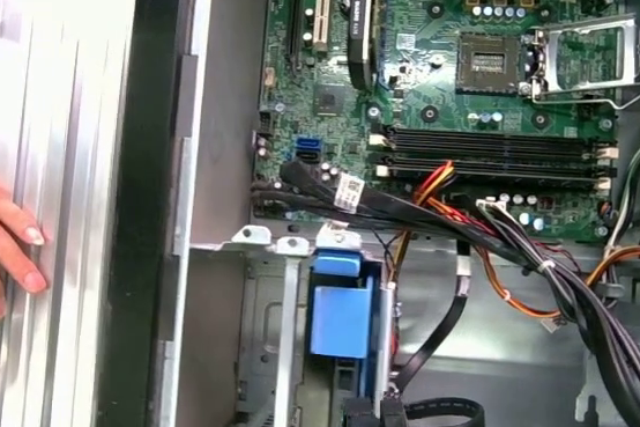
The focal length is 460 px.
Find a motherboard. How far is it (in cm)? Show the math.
Position in the image: (408, 56)
Edge pixels: (263, 67), (605, 94)
Apparent size = √((605 − 263)² + (94 − 67)²) = 343 px
True size ≈ 23.6 cm
Depth = focal length × true size ÷ apparent size = 460 × 23.6 ÷ 343 = 31.7 cm
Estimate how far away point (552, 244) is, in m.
0.313
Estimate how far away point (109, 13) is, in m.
0.359
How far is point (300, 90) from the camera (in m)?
0.325
